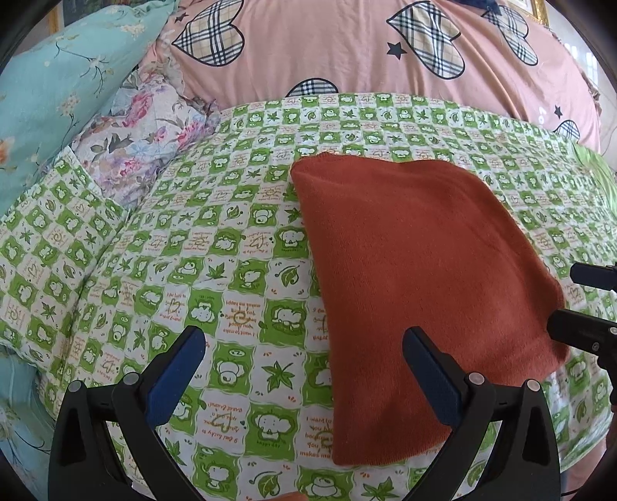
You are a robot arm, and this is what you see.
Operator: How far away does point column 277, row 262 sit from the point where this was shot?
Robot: 252 millimeters.
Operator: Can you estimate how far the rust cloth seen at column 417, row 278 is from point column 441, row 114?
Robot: 462 millimeters.
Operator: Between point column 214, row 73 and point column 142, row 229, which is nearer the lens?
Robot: Point column 142, row 229.
